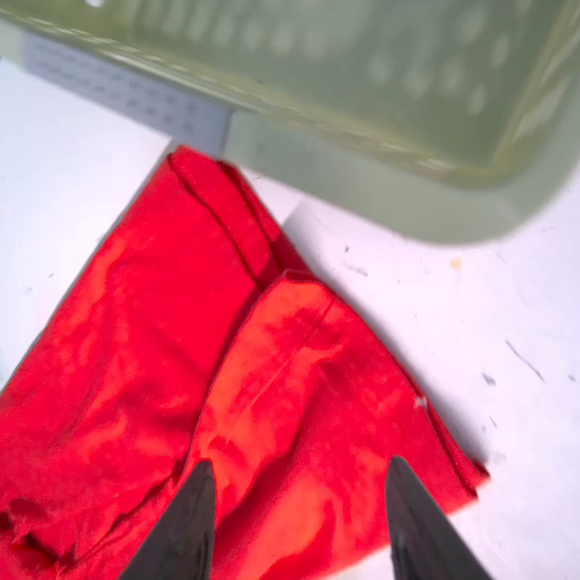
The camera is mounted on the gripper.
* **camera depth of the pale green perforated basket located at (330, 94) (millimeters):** 154
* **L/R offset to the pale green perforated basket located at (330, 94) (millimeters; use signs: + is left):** -15
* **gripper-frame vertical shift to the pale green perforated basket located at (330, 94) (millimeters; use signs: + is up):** 77
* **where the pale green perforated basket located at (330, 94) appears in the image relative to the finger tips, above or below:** above
